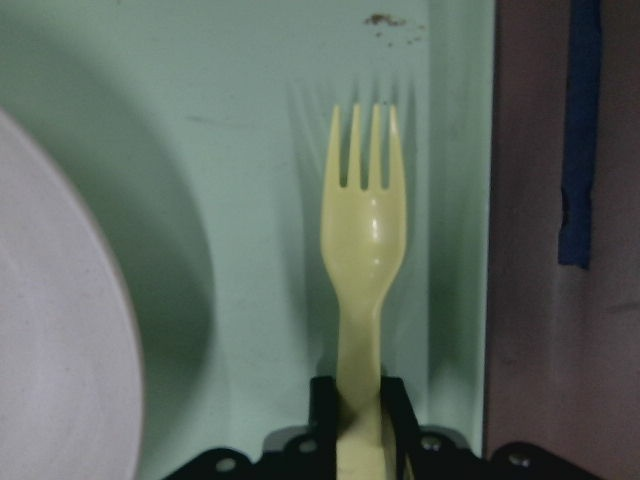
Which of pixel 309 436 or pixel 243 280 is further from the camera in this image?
pixel 243 280

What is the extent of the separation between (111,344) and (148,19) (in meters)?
0.096

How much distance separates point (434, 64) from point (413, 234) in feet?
0.166

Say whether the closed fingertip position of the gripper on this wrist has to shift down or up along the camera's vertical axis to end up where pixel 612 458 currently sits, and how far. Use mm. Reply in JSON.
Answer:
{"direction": "down", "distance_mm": 19}

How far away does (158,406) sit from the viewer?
0.511ft

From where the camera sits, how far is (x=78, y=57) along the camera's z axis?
134 millimetres

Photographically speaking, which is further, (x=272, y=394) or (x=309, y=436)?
(x=272, y=394)

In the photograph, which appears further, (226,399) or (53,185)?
(226,399)

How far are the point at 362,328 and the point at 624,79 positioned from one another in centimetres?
10.9

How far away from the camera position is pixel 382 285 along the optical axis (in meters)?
0.141

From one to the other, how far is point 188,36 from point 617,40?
0.126m

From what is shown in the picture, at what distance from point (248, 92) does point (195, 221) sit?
42 mm

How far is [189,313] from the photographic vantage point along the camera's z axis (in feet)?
0.493

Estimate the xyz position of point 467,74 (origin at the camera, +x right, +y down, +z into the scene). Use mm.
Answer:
(42, -48, 134)

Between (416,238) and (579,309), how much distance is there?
6.0cm

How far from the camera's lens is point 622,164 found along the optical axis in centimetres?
14.4

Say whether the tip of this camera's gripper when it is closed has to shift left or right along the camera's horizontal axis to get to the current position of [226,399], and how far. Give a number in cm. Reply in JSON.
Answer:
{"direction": "left", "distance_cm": 4.4}

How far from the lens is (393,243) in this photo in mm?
139

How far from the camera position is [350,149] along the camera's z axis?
13.7 cm

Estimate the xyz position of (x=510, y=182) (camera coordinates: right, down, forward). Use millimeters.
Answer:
(59, -18, 144)

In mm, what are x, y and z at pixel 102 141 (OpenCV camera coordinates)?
(-66, -30, 139)

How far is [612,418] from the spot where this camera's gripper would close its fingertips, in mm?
89

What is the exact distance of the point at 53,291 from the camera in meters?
0.144

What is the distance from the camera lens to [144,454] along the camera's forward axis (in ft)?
0.524

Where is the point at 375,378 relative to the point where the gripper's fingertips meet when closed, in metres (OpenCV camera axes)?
(0.005, -0.015, -0.015)
